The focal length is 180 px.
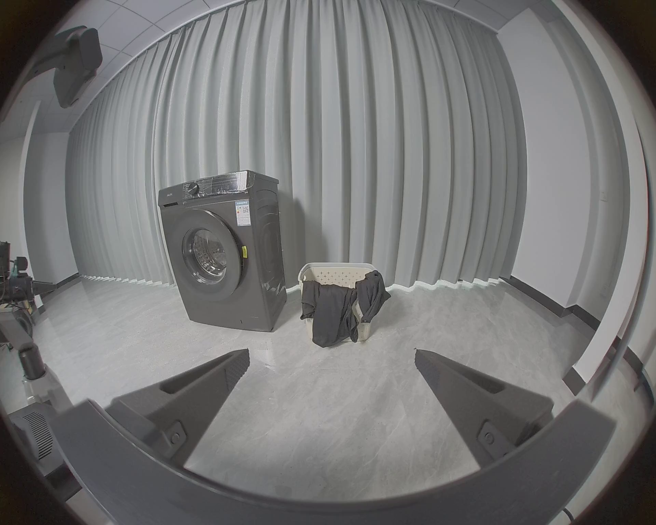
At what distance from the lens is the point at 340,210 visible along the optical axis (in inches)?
46.58

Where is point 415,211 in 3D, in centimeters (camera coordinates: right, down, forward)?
(63.3, -37.1, 119.0)

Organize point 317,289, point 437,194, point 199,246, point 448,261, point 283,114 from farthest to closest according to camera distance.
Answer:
point 448,261, point 437,194, point 283,114, point 199,246, point 317,289

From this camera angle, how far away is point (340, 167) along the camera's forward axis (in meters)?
1.09

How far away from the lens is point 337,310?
0.75 metres

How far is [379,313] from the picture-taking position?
1.10 meters

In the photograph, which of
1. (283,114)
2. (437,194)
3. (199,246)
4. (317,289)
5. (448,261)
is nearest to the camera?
(317,289)

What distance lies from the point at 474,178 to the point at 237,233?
1711 mm

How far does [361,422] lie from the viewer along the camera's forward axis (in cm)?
47.6

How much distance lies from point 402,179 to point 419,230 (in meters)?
0.39

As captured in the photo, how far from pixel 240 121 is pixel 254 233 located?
1020 mm

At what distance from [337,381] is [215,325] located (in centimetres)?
78.1

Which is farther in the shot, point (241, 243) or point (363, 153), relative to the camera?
point (363, 153)

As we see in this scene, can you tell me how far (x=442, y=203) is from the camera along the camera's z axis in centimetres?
116.7

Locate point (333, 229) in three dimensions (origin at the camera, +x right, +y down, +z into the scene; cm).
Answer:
(3.7, -23.7, 126.6)

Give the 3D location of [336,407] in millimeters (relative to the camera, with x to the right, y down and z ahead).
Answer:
(30, 529, 535)

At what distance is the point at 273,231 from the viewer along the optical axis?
995 millimetres

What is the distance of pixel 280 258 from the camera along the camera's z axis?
1.13 m

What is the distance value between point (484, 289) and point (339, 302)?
58.11 inches

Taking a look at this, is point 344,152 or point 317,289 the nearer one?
point 317,289

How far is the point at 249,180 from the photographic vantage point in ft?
2.18

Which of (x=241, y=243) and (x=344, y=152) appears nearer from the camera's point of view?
(x=241, y=243)

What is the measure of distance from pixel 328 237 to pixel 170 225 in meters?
1.02
